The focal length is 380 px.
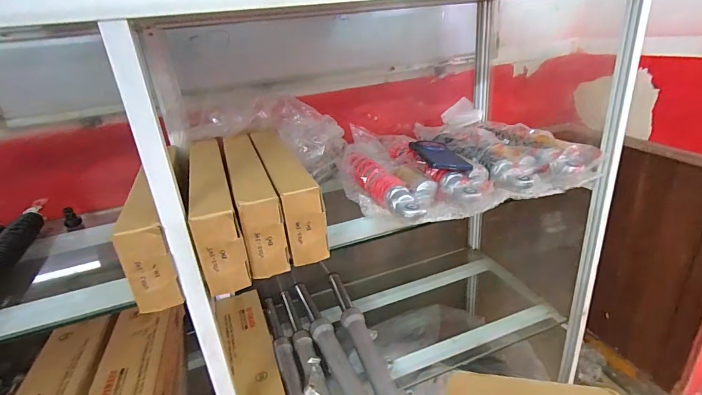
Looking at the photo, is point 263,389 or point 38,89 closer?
point 263,389

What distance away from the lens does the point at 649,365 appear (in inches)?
43.73

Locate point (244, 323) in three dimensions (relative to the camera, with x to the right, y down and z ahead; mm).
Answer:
(-231, 273, 827)

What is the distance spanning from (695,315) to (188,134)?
1.29 meters

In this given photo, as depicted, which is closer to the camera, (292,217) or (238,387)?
(292,217)

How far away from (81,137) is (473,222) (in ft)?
3.22

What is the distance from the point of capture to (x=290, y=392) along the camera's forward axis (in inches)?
27.54

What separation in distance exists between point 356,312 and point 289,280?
0.787ft

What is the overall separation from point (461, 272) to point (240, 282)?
710mm

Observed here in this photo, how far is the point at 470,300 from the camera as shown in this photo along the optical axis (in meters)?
1.19

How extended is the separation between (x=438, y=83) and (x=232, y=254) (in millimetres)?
783

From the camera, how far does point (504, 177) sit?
662mm

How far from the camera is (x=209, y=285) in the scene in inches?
18.76

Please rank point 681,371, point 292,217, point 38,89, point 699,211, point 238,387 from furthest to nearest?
1. point 681,371
2. point 699,211
3. point 38,89
4. point 238,387
5. point 292,217

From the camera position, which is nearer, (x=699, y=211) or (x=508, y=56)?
(x=699, y=211)

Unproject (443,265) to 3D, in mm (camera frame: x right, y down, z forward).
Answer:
(276, 203, 1136)

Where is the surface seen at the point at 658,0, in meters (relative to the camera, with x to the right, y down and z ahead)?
(0.808, -0.517, 1.001)

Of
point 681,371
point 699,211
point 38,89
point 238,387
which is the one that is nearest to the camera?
point 238,387

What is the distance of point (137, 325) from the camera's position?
726mm

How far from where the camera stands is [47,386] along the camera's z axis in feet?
2.02

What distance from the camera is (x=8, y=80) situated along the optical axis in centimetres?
68.9

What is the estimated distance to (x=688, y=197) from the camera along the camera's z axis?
92.4 centimetres

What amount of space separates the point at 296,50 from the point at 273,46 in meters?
0.05
